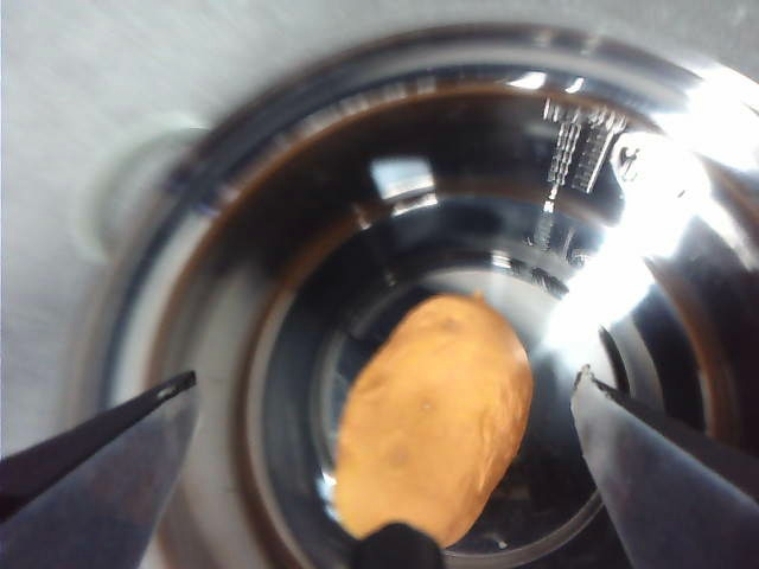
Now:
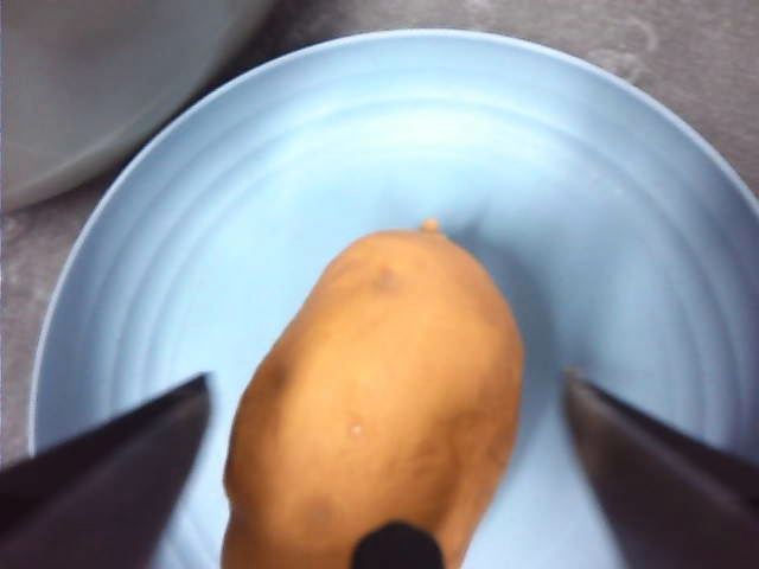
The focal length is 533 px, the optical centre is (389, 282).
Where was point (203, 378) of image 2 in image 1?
on the gripper
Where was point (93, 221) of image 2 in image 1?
out of view
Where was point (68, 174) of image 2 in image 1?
out of view
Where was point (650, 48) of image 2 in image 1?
out of view
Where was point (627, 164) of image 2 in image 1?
out of view
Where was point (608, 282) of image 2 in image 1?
out of view
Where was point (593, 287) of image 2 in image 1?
out of view
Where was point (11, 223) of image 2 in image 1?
out of view
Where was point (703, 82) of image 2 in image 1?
out of view
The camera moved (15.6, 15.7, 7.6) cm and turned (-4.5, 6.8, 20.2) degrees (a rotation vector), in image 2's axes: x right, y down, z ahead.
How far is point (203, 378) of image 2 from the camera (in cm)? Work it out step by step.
Match in image 1: it moves with the camera, so can't triangulate
Depth by eye ≈ 12.6 cm
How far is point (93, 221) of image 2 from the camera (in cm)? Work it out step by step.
Match in image 1: out of view, so can't triangulate
Depth by eye ≈ 15.3 cm
